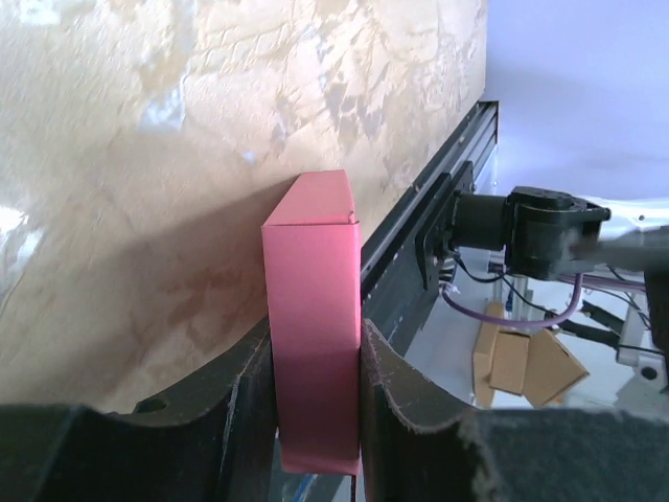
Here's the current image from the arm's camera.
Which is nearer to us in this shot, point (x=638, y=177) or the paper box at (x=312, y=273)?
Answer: paper box at (x=312, y=273)
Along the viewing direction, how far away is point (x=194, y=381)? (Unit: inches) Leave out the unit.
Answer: 3.3
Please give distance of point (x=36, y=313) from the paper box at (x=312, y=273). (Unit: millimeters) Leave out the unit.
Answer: 84
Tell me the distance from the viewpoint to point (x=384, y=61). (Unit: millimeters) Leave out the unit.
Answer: 296
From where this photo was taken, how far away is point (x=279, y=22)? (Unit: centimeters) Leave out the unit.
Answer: 19.3
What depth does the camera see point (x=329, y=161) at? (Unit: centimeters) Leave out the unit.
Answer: 25.0
